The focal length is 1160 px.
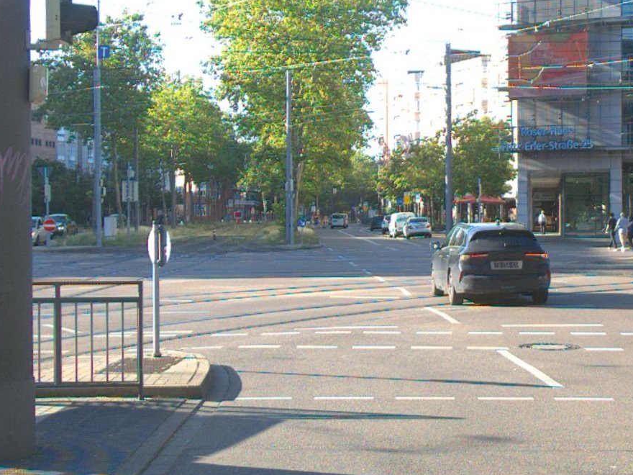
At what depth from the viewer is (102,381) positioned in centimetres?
1015

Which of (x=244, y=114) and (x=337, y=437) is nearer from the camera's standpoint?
(x=337, y=437)

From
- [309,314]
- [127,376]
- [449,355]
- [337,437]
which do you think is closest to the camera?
[337,437]

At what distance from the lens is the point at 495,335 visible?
1543cm

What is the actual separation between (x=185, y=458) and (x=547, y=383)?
4390 millimetres

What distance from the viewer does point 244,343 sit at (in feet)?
48.1

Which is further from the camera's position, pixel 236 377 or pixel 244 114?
pixel 244 114

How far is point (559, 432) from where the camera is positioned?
843 cm

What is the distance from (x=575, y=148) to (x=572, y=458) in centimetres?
5591

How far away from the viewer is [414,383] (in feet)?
35.9

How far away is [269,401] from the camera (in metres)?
9.92

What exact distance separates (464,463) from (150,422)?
2.69 m

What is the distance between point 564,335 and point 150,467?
901 centimetres

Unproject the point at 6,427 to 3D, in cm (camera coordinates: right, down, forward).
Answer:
(-194, 114, 750)

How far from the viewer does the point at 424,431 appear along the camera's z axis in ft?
27.6

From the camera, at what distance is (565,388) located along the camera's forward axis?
10555 millimetres

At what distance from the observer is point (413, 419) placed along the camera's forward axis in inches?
350

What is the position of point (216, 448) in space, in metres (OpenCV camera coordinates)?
(-0.68, 1.36, 7.97)

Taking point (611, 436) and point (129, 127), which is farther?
point (129, 127)

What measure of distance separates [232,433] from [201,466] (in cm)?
117

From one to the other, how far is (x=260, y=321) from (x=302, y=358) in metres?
5.24

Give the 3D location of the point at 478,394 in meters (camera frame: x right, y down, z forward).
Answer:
(1.43, 1.33, 10.21)

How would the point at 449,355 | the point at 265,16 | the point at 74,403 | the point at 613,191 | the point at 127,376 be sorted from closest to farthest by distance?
the point at 74,403 → the point at 127,376 → the point at 449,355 → the point at 613,191 → the point at 265,16
